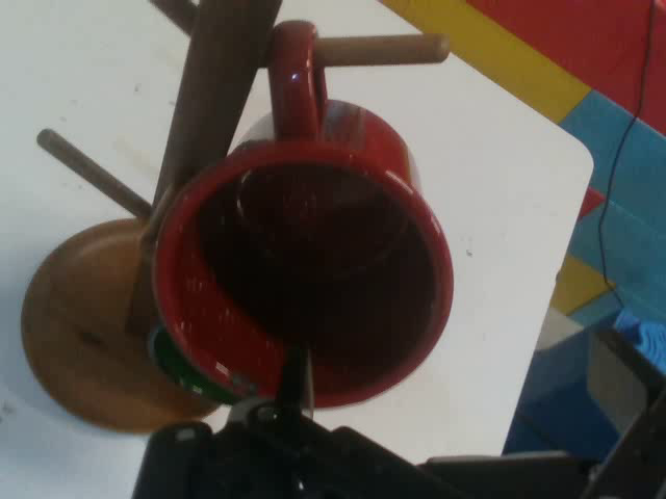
From the camera's viewpoint, is the red mug at x=313, y=271 closer in than the wooden mug tree at x=212, y=93? True or false? Answer: False
Distance from camera to the green mug at x=183, y=381: does it exceed 20 centimeters? True or false? Answer: True
nearer the camera? the point at x=125, y=49 or the point at x=636, y=160 Answer: The point at x=125, y=49
How far is it from the point at x=636, y=160 over to the wooden mug tree at x=212, y=93 in centimeters? A rough figure will do. Answer: 94 centimeters
Check which of the point at x=175, y=397 and the point at x=551, y=63 is farther from the camera. Answer: The point at x=551, y=63
